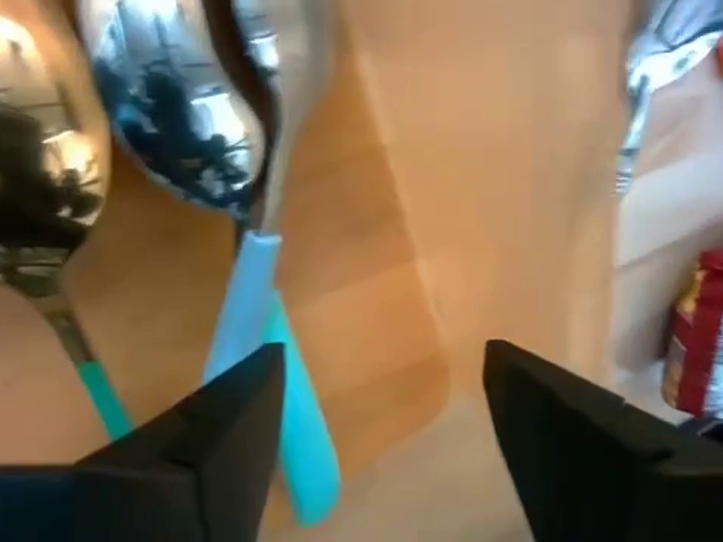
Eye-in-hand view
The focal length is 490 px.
The point at (515, 199) has a depth from the camera of 0.168m.
Measured from the camera, the point at (152, 109) is 0.080m away.
When the point at (303, 199) and the point at (695, 344) are compared by distance to the camera, the closer is the point at (303, 199).
The point at (559, 139) appears at a camera distance of 0.164m.
